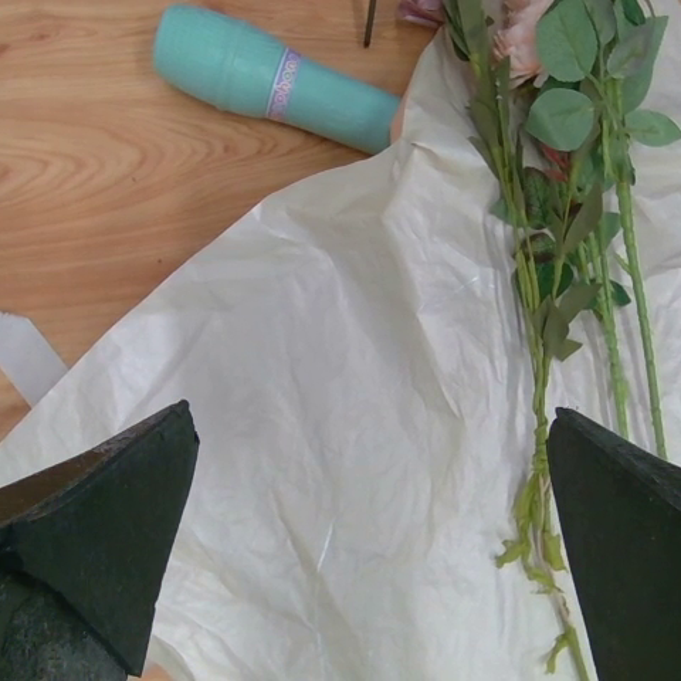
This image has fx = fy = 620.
Depth estimate for the paper at 327,332, please. A rough figure will do.
Answer:
29 centimeters
What's the actual width across the teal tube at 222,60? A rough figure will do.
Answer:
4 centimeters
How far off is the teal tube at 222,60 from whoever took this picture? A rough figure will do.
Answer:
30 centimeters
The teal tube at 222,60 — real length? A rough figure will do.
Answer:
12 centimeters
